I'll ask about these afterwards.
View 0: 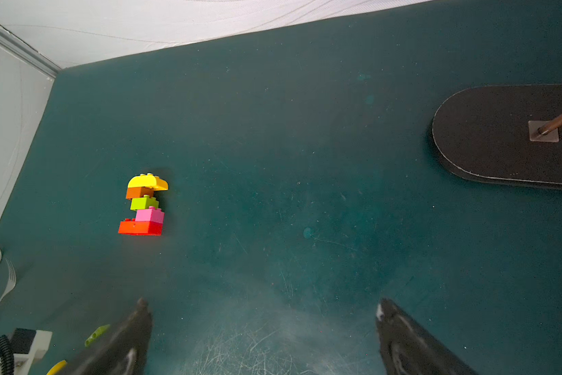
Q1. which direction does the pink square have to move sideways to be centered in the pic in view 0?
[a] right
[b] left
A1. [a] right

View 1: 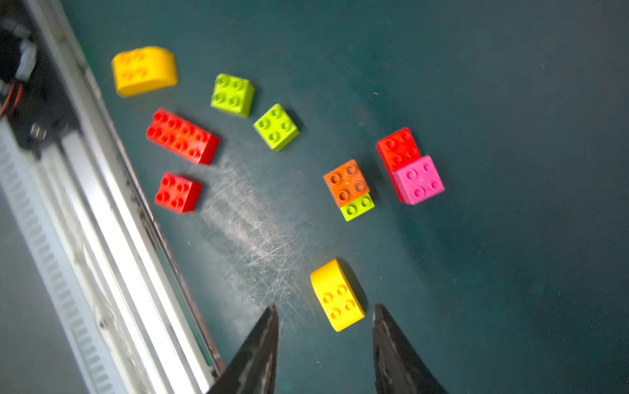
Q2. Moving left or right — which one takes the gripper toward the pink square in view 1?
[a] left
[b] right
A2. [b] right

